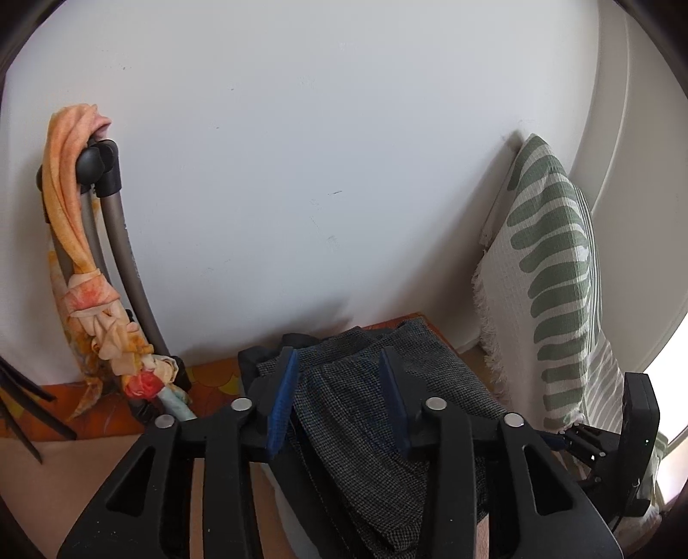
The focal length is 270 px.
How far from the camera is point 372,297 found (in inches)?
16.27

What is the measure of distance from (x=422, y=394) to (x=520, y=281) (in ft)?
1.31

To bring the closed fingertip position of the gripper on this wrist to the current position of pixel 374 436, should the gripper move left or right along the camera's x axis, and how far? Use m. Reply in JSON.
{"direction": "right", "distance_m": 0.032}

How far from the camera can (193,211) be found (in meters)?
0.20

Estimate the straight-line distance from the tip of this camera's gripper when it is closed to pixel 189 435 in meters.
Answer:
0.08

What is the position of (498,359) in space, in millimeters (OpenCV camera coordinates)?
(287, 134, 403)

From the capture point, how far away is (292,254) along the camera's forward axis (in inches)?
11.31

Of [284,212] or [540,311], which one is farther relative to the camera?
[540,311]

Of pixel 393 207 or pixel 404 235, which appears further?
pixel 404 235

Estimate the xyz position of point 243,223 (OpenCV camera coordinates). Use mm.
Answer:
(-91, -59, 234)

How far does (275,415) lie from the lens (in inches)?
3.01

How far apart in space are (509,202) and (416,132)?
0.26 meters

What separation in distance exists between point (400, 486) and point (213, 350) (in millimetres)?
276

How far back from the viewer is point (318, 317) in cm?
37.9

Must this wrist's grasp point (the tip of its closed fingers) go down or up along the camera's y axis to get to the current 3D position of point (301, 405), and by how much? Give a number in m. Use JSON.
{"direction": "down", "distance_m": 0.075}

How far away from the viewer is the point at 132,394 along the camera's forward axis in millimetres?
151

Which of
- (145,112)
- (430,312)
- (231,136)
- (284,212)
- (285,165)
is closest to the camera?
(145,112)

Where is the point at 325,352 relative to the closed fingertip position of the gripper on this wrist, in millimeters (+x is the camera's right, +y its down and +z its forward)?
(-16, 42, 166)

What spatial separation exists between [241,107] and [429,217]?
290 millimetres

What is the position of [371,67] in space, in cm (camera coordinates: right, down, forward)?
(2.9, -20.3, 18.3)

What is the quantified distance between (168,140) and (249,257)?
0.14 meters

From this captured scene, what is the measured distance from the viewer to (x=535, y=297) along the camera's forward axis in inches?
14.25

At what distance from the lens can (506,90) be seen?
259mm

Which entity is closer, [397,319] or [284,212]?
[284,212]

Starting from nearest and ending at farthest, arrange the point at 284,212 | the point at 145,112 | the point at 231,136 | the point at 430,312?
the point at 145,112, the point at 231,136, the point at 284,212, the point at 430,312

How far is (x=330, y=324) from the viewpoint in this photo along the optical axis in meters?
0.41

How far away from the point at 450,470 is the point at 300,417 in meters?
0.19
